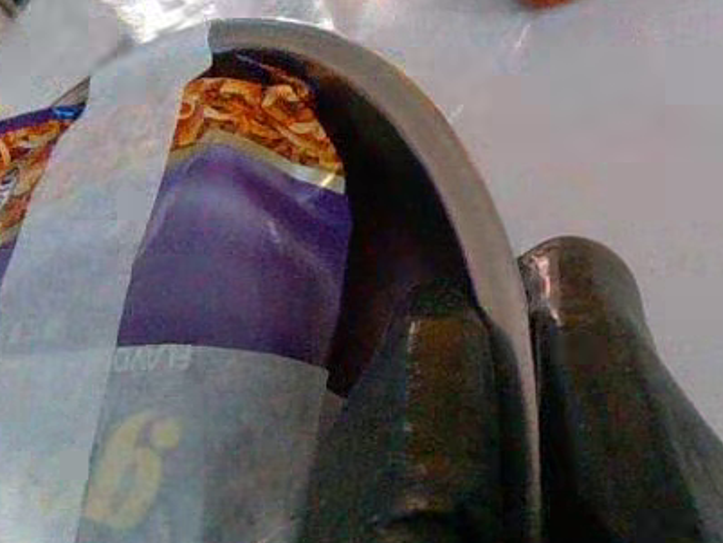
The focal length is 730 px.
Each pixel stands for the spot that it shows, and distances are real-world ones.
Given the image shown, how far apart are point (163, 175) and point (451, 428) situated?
0.229 ft

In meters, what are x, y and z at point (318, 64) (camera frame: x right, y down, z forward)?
(-0.007, -0.033, 0.114)

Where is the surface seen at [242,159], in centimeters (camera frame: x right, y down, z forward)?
(-1.8, -1.7, 11.2)

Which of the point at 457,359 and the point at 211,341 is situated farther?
the point at 211,341

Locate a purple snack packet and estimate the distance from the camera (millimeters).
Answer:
(219,285), 105 millimeters

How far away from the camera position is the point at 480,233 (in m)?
0.086

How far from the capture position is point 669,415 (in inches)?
2.36

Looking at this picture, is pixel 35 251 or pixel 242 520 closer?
pixel 242 520

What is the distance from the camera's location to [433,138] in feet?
0.329

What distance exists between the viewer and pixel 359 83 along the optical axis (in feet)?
0.359

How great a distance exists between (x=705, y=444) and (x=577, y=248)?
0.030 meters

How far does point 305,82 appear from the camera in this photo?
0.116 metres

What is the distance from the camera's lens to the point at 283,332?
0.104 meters

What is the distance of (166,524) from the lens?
0.309 ft

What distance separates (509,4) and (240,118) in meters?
0.125

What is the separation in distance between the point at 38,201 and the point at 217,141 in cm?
3.6

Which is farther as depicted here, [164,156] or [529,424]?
[164,156]

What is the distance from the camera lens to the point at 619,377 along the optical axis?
0.208ft
